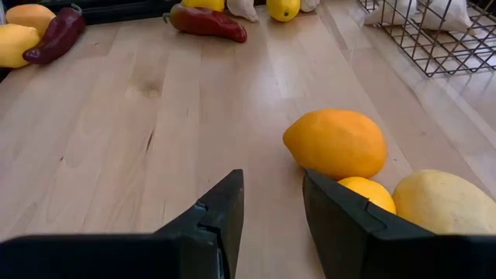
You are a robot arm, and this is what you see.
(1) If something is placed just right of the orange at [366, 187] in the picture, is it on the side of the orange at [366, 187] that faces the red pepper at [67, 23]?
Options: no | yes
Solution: no
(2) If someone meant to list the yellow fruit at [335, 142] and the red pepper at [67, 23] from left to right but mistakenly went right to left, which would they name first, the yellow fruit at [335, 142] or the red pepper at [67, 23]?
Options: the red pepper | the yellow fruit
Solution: the yellow fruit
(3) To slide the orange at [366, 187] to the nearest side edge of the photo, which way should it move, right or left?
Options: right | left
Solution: right
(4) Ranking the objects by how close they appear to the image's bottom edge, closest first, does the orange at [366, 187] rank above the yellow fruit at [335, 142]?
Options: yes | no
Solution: yes
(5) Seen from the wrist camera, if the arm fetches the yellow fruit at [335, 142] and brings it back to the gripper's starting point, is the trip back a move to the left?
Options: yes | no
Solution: yes
